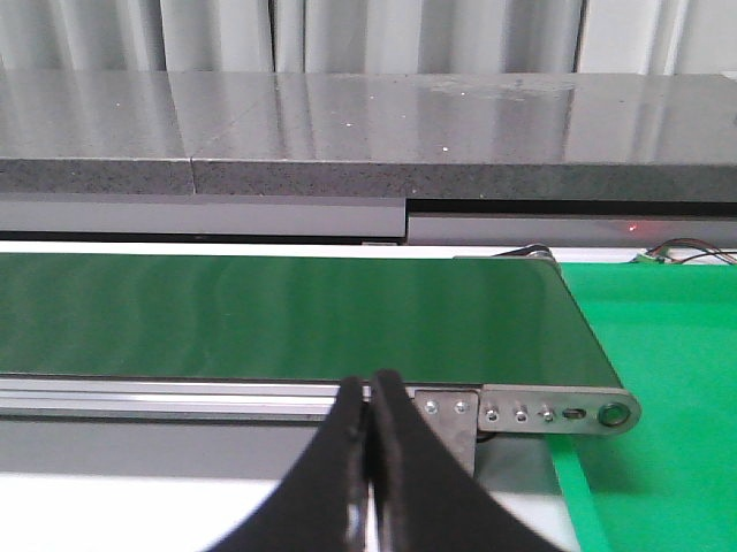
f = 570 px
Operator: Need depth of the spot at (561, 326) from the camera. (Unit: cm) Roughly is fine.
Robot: 35 cm.
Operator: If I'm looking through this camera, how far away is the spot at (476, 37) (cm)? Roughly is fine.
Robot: 111 cm.
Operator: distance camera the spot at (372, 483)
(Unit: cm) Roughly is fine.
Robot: 9 cm.
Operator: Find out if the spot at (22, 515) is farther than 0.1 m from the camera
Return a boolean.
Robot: True
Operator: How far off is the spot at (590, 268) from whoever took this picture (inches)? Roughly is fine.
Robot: 20 in.
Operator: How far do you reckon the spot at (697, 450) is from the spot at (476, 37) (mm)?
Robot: 939 mm.
